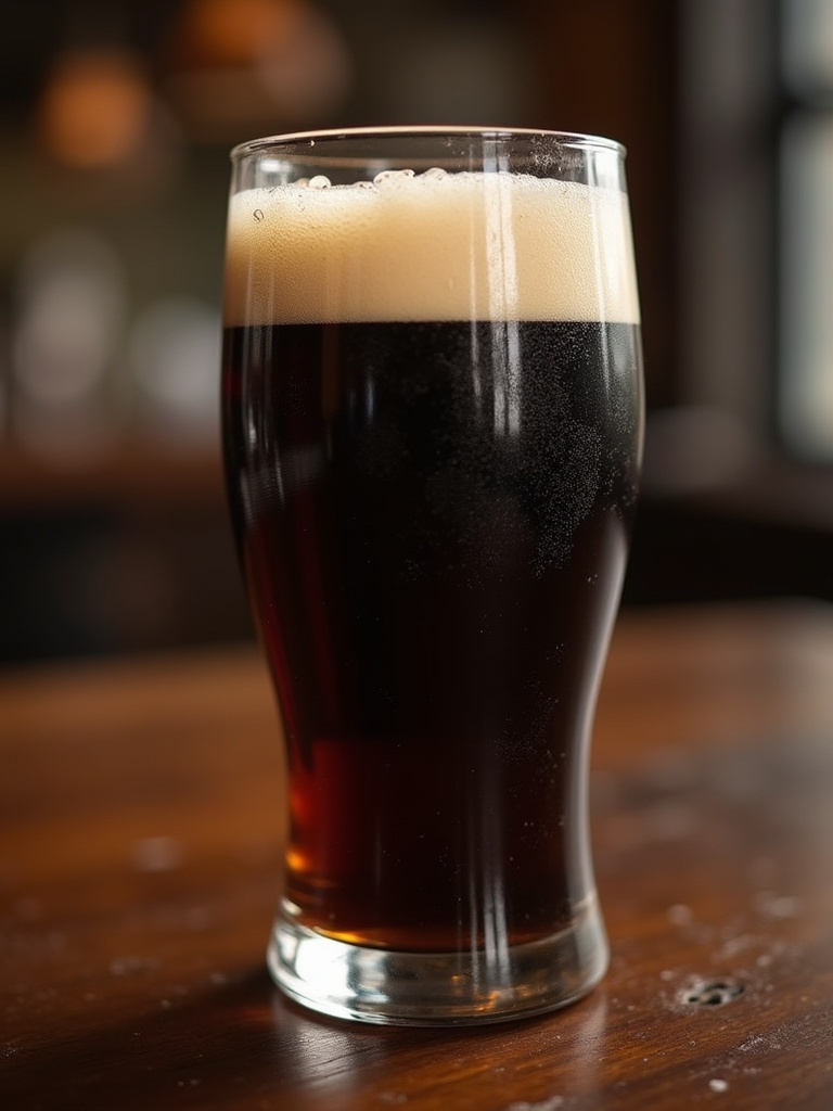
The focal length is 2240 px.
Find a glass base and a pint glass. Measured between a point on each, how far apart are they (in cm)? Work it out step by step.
Glass base: at (437, 975), depth ≈ 41.1 cm
Pint glass: at (430, 548), depth ≈ 40.1 cm
Offset across the image ≈ 7.8 cm
Depth offset = 41.1 − 40.1 = 1.0 cm
Total distance = √(offset across the image² + depth offset²) = √(7.8² + 1.0²) = 7.9 cm
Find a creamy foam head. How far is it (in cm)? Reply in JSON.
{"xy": [428, 251], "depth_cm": 40.3}
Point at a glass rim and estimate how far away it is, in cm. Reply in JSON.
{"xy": [425, 135], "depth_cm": 39.9}
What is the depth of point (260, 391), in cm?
41.3
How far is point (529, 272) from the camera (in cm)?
40.5
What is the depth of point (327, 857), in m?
0.42
